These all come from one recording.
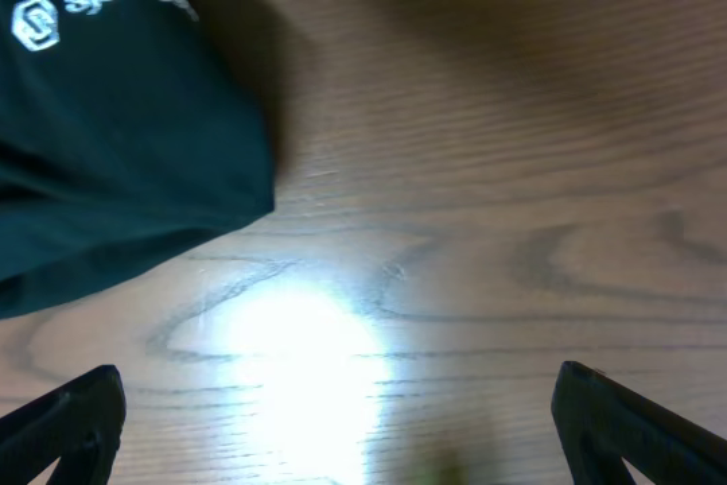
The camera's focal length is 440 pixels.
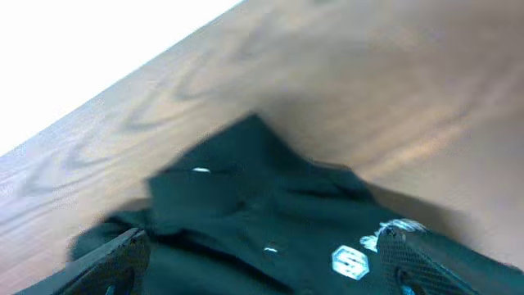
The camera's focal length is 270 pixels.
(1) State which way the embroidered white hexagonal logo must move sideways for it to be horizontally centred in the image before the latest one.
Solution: Right
